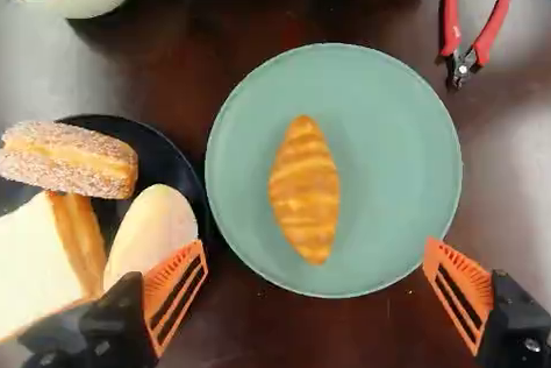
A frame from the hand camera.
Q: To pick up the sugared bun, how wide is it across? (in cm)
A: Close to 6.2 cm.
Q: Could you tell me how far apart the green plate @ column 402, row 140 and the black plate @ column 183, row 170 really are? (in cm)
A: Around 23.5 cm.
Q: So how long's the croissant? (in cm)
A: Roughly 13.8 cm.
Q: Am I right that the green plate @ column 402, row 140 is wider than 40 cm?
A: No.
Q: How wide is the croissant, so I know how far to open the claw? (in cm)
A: About 6.8 cm.
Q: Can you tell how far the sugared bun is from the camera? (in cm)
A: It's 24.6 cm away.
